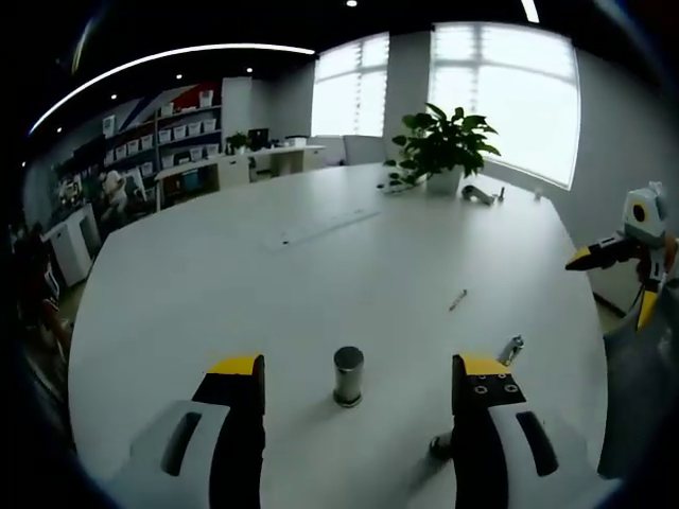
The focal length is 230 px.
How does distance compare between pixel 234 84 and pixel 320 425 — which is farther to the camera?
pixel 234 84

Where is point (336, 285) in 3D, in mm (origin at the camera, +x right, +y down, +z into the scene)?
(-23, 36, 301)

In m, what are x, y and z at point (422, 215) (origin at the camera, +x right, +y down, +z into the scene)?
(0.181, -0.113, 0.560)

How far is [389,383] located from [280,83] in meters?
6.010

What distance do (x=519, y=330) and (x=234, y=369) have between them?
1.028ft

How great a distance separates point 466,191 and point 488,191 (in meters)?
0.341

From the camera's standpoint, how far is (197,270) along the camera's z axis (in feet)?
1.005

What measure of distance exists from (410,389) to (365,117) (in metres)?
3.550

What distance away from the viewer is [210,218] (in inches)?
19.49

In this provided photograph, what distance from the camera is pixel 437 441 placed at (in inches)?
4.92

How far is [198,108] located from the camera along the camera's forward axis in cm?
301.5

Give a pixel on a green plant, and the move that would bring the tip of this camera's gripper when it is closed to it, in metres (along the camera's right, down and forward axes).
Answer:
(440, 143), offset (0.315, -0.481, 0.583)

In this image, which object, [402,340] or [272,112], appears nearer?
[402,340]

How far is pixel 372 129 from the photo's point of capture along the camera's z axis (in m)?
2.914

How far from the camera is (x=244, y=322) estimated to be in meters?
0.231

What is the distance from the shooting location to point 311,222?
48.4cm

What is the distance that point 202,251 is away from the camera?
0.357 metres

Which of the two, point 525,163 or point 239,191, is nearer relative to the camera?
point 239,191
